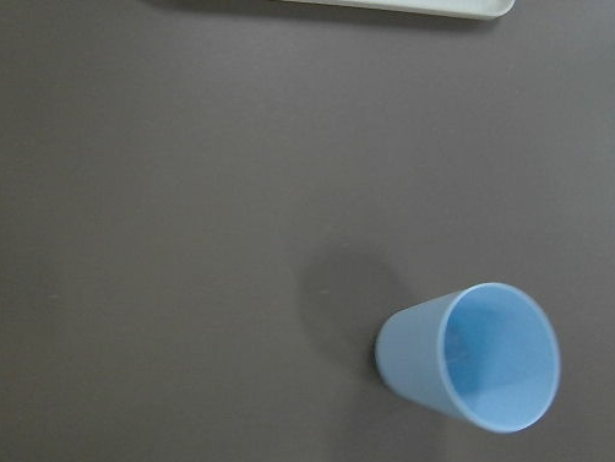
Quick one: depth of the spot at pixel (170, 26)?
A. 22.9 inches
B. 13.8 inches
B
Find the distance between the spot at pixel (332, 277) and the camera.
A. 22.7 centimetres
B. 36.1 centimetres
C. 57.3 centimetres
B
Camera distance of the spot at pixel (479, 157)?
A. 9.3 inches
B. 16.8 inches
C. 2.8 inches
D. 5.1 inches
B
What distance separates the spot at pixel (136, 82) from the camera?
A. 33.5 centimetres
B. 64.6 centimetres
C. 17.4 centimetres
A
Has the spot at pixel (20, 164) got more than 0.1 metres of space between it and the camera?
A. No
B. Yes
B
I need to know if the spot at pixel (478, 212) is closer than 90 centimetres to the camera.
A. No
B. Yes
B
